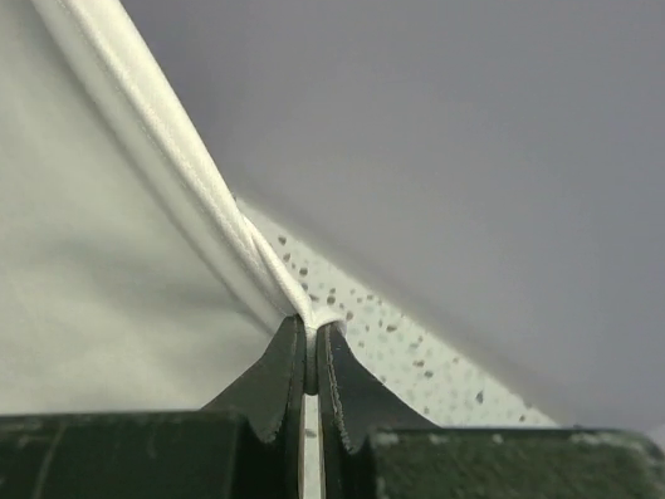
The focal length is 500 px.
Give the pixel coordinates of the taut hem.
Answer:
(157,126)

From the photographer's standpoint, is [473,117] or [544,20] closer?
[544,20]

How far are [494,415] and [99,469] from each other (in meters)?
0.827

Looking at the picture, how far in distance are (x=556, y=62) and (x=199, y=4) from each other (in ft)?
1.748

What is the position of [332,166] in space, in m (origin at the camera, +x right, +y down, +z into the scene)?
(-0.001, -0.133, 0.803)

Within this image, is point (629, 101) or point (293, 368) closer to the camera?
point (293, 368)

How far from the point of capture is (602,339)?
708 millimetres

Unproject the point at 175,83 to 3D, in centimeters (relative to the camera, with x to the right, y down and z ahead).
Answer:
(-28.4, -29.9, 89.3)

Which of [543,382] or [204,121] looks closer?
[543,382]

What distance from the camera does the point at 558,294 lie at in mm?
708

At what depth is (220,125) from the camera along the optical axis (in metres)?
0.887

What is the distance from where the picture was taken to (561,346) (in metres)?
0.748

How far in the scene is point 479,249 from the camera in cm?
73.8

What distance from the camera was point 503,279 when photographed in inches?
29.28

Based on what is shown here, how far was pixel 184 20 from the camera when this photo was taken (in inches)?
31.85

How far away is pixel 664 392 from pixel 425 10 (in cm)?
61.3

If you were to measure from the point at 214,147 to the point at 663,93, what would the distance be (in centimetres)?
69.2

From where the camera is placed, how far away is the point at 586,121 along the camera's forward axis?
57.8 centimetres
